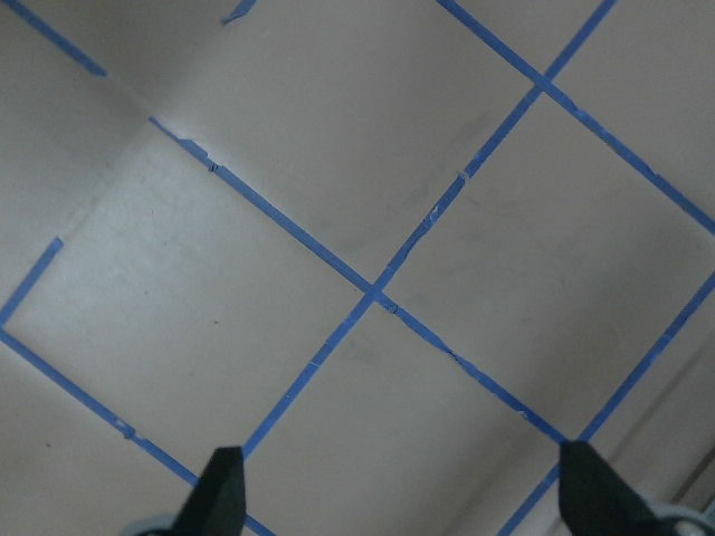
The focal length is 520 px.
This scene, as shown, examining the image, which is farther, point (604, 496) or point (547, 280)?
point (547, 280)

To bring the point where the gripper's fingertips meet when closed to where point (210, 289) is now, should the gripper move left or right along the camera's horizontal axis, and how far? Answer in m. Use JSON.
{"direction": "left", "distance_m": 0.148}

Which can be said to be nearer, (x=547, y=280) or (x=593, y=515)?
(x=593, y=515)

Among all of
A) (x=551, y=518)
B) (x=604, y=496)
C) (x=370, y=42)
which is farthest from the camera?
(x=551, y=518)

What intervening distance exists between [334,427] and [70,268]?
0.908 feet

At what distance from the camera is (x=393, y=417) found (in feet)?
1.548

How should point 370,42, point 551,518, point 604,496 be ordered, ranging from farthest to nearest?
point 551,518
point 370,42
point 604,496

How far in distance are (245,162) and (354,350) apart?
19.4 centimetres

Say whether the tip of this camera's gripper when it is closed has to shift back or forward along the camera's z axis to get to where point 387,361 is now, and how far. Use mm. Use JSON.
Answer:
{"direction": "forward", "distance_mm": 309}

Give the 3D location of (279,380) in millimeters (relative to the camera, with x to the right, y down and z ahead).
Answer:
(-76, 105, 469)

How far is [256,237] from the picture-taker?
0.460 m

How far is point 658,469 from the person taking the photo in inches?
18.78

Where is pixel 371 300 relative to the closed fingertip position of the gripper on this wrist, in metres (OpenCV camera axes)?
(-0.004, -0.027, 0.305)

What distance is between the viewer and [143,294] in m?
0.463

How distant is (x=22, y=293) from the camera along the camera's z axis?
46.2 centimetres

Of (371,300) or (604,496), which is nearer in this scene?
(604,496)

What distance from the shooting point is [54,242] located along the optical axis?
0.459 metres

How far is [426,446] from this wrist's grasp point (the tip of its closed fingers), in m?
0.335

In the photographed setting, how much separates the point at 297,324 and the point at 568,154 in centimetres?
28.5

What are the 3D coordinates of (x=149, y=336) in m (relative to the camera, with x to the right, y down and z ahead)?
(-0.194, 0.065, 0.465)

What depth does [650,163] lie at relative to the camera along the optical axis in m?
0.459

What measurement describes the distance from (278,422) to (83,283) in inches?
8.50

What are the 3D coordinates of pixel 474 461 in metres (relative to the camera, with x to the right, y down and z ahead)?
(0.102, 0.182, 0.475)

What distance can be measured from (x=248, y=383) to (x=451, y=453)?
19.7cm

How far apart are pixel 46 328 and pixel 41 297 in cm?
2.9

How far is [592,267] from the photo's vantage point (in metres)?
0.465

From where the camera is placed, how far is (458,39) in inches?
17.74
